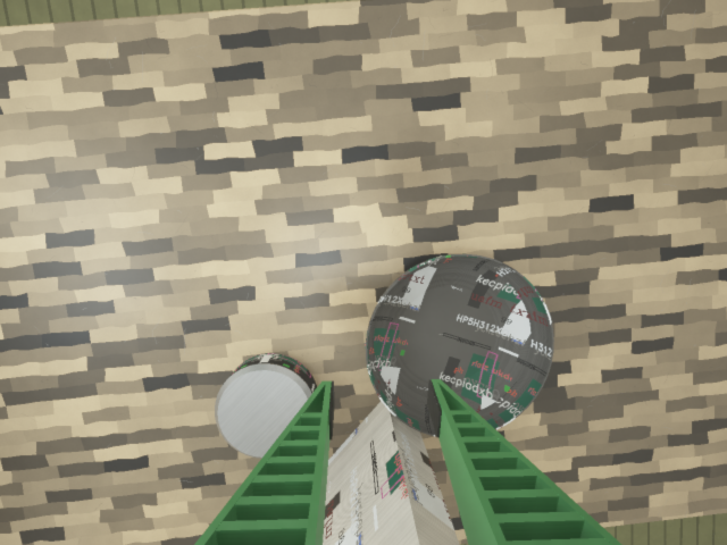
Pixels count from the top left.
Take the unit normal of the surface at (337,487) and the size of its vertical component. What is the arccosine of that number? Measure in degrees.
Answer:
90
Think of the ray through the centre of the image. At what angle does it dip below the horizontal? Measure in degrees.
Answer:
83
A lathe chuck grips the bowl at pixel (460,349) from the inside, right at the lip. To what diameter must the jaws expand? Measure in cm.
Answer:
15.3
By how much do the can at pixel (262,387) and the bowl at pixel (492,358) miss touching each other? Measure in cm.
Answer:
5.2
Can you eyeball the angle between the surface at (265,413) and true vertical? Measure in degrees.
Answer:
90
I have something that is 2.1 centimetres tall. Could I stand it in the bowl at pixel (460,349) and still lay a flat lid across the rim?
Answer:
Yep.
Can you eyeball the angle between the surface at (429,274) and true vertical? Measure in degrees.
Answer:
52
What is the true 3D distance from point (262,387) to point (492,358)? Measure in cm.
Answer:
20.8
